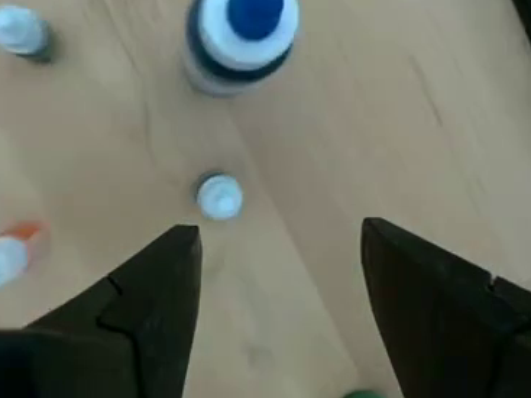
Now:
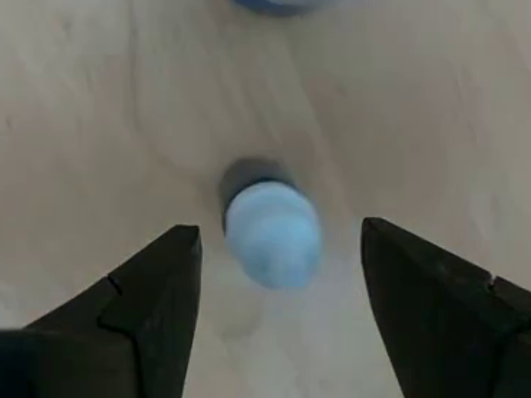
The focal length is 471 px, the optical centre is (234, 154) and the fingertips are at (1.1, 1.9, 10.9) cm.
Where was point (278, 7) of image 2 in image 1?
[222, 94]
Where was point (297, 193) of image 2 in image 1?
[234, 180]
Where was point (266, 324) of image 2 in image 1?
[227, 264]
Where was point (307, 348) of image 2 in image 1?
[253, 278]
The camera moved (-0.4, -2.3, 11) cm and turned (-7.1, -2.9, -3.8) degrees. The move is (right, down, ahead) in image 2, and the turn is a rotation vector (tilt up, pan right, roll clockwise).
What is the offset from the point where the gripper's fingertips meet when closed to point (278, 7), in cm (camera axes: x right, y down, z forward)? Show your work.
In image 1: (222, 94)
Lens distortion: small, but there's too little parallax to triangulate reliably
Estimated depth ≈ 10.5 cm
Right of the camera = (x − centre x) × depth ÷ focal length = (278 − 234) × 10.5 ÷ 471 = 1.0 cm
Down from the camera = (y − centre y) × depth ÷ focal length = (7 − 154) × 10.5 ÷ 471 = -3.3 cm
From the fingertips = (right, down, depth) − fingertips = (1.0, -3.3, 10.5) − (1.1, 1.9, 10.9) = (-0.1, -5.2, -0.4) cm
Would closing now pinch that exact spot? no
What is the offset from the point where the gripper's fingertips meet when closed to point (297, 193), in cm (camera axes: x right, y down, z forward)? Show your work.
In image 1: (234, 180)
Lens distortion: small
With the camera's turn undone = (234, 180) rotated by (7.1, 2.9, 3.8) degrees = (258, 122)
Disparity in y = 122 − 193 = -71 px
Pixels from centre = 122 − 154 = -32 px
Depth = (focal length × move down − pixels from centre × move ahead) ÷ disparity = (471 × (-2.3) − (-32) × 11) ÷ (-71) = (-1083.3 − (-352)) ÷ (-71) = -731.3 ÷ (-71) = 10.3 cm
Right of the camera = (x − centre x) × depth ÷ focal length = (297 − 234) × 10.3 ÷ 471 = 1.4 cm
Down from the camera = (y − centre y) × depth ÷ focal length = (193 − 154) × 10.3 ÷ 471 = 0.9 cm
From the fingertips = (right, down, depth) − fingertips = (1.4, 0.9, 10.3) − (1.1, 1.9, 10.9) = (0.3, -1.0, -0.6) cm
Would closing now pinch that exact spot? maybe
